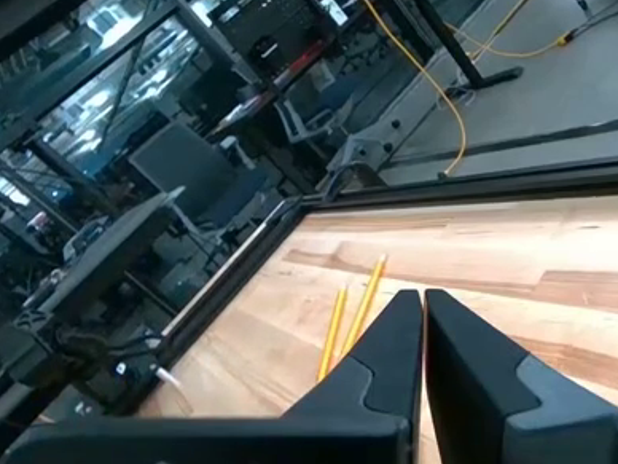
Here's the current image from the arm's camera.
> Give the depth of point x=239, y=51 relative to the camera. Answer in metres. Just the number.
2.20
> Is point x=413, y=342 farther from the camera than point x=37, y=56? Return a boolean.
false
> What distance separates point x=590, y=35 from the camera (metres)? Just the number.
2.55
> Checking: how far is point x=394, y=53 from my camera right now (metres)? Just the number.
3.63
> What's the depth to point x=174, y=184 (metres)? Just the number.
3.17
> is point x=110, y=83 closer than 7 meters to the camera
Return a boolean.
true
> Estimate how far point x=394, y=53 lies from point x=37, y=56 in the physical scene. Answer in metres. Just the number.
2.26
> How far apart, point to point, are point x=110, y=83 and point x=239, y=51 (metres)? Just the number.
1.58
